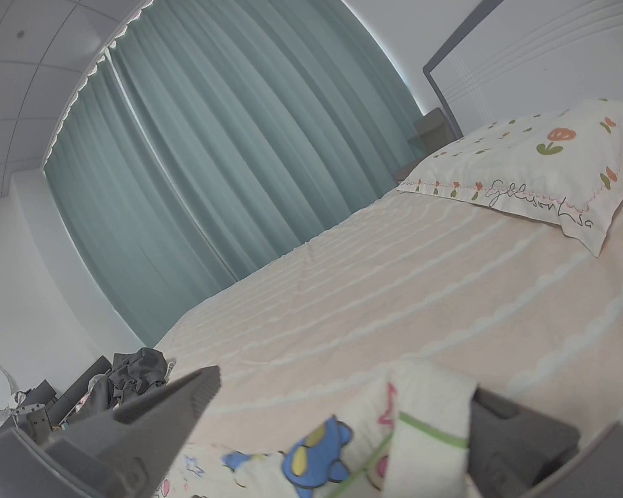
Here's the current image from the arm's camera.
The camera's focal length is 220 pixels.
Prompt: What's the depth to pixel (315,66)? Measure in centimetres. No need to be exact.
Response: Looks like 110 centimetres.

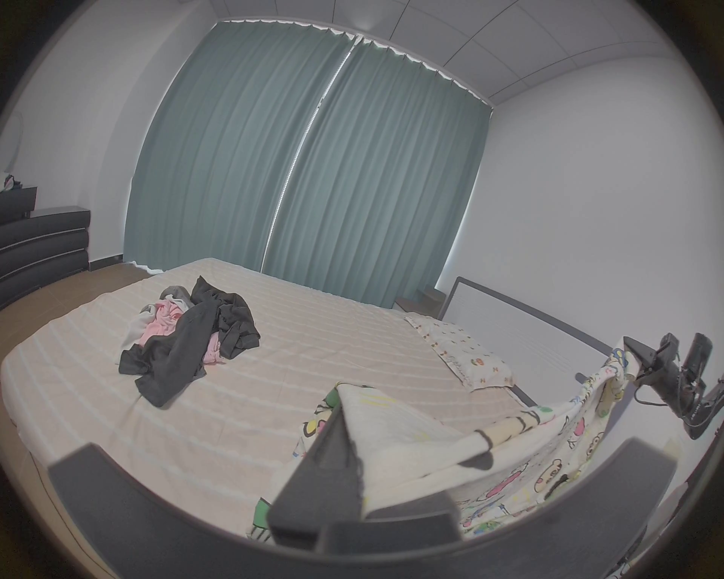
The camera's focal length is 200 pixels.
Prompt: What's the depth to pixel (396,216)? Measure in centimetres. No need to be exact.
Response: Looks like 168 centimetres.

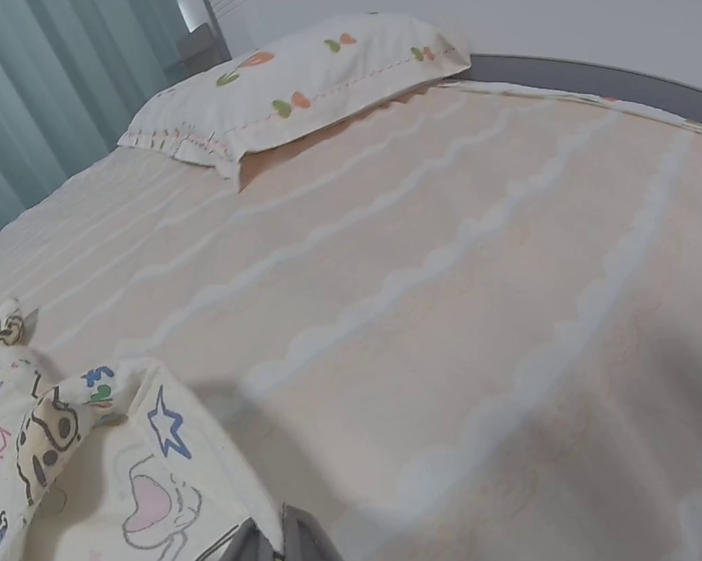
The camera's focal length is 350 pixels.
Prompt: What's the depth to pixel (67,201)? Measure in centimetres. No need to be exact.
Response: Looks like 59 centimetres.

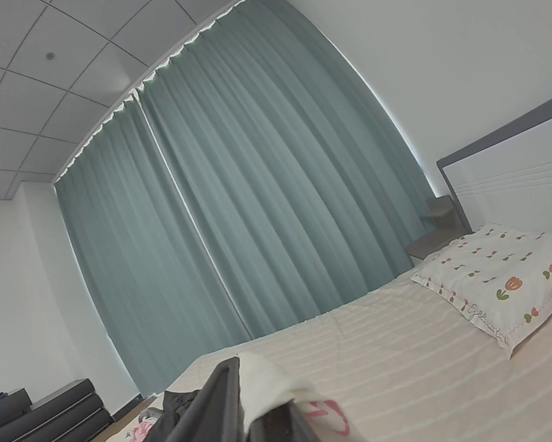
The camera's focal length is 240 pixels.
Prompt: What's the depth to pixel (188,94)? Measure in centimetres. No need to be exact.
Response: Looks like 190 centimetres.

